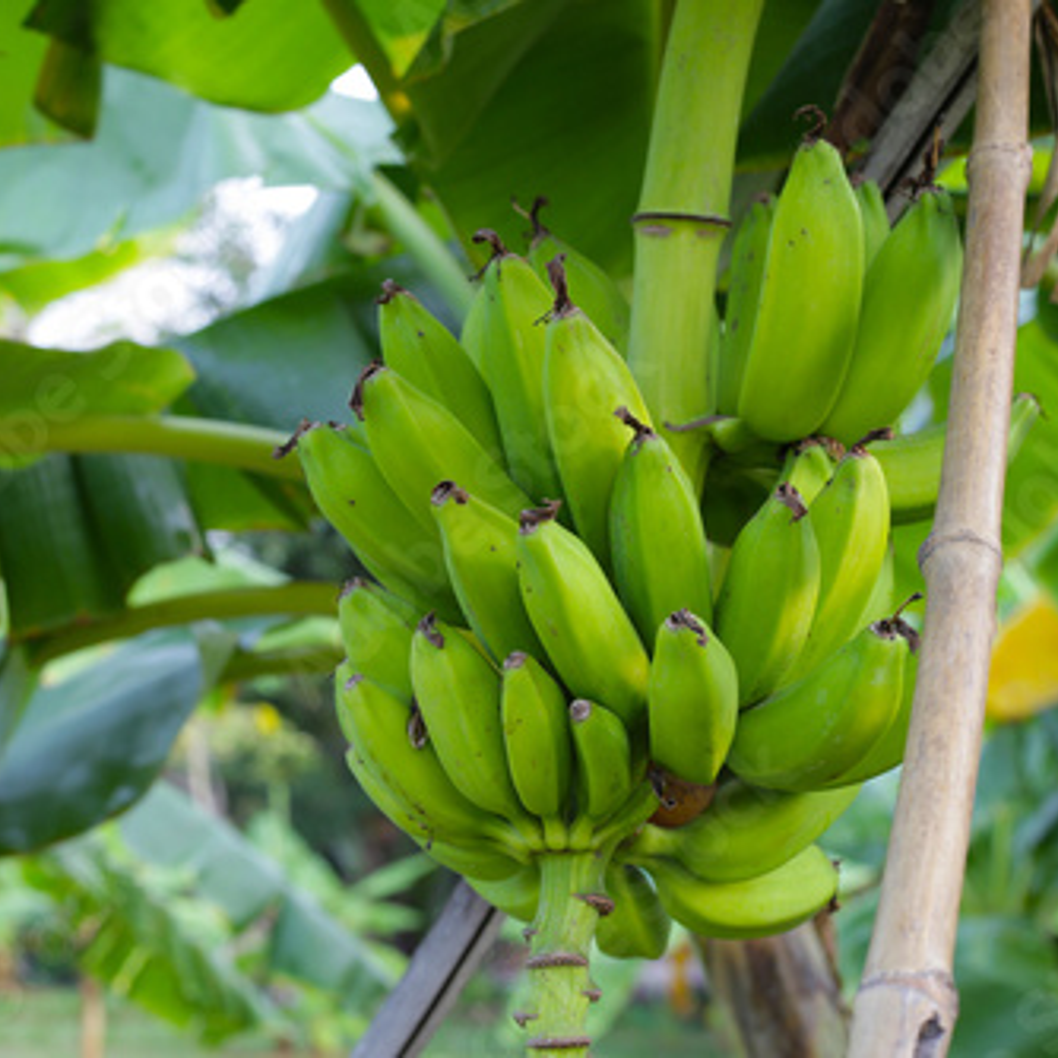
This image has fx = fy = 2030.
(1) Distance of the bunch of green bananas located at 619,581 from the lens? Answer in centimetres.
Solution: Approximately 89.0 cm
(2) how wide would u say the green banana located at 806,302 is
Answer in centimetres.
Solution: Approximately 4.3 cm
(3) For a two-finger grasp, how wide is the bunch of green bananas located at 619,581? Answer in centimetres.
Solution: Approximately 28.8 cm
(4) Before I go further, how long is the green banana located at 806,302? Answer in centimetres.
Solution: Approximately 13.3 cm
(5) Need depth of the green banana located at 806,302 from the camera. Answer in centimetres.
Solution: Approximately 90.5 cm
